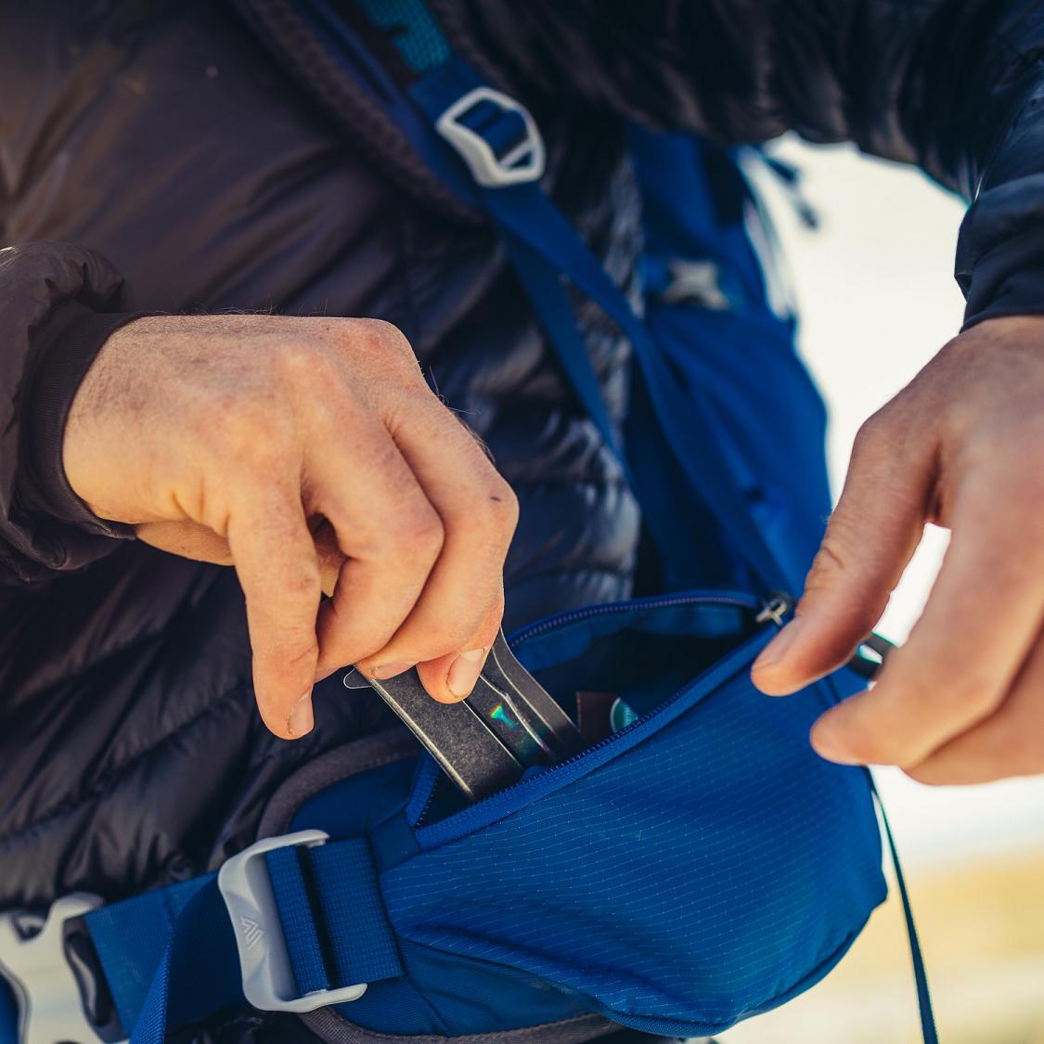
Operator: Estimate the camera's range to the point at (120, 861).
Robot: The distance from the camera to the point at (120, 861) is 45.8cm.
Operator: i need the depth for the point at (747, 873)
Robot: The camera is separated from the point at (747, 873) by 41.7cm.
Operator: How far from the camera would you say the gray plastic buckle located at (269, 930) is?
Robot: Relative to the camera, the gray plastic buckle located at (269, 930) sits at a depth of 41.6cm.
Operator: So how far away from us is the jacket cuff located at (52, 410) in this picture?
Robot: Measured from the camera, the jacket cuff located at (52, 410) is 36.5cm away.
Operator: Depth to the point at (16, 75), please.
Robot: The camera is separated from the point at (16, 75) by 46.6cm.
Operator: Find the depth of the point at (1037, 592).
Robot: The point at (1037, 592) sits 30.1cm from the camera.
